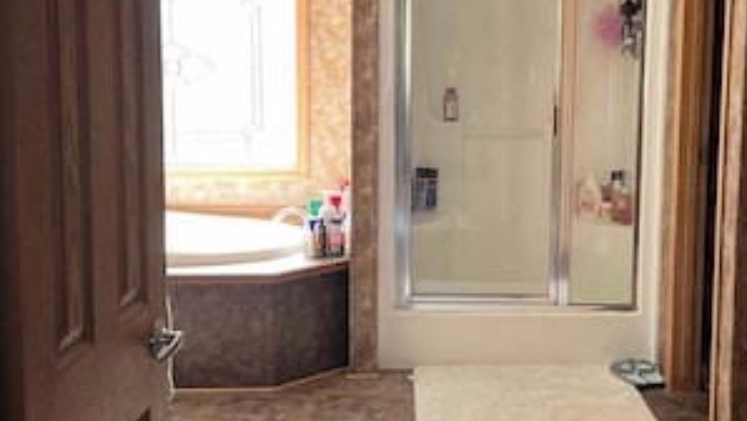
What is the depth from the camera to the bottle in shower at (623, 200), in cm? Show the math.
Edge pixels: (621, 169), (621, 225)
Physical size across the view ≈ 25.1 cm
Size in pixels = 225 - 169 = 56 px
Focal length ≈ 1070 px
Distance from the camera = focal length * physical size / size in pixels = 1070 * 25.1 / 56 = 479.6 cm
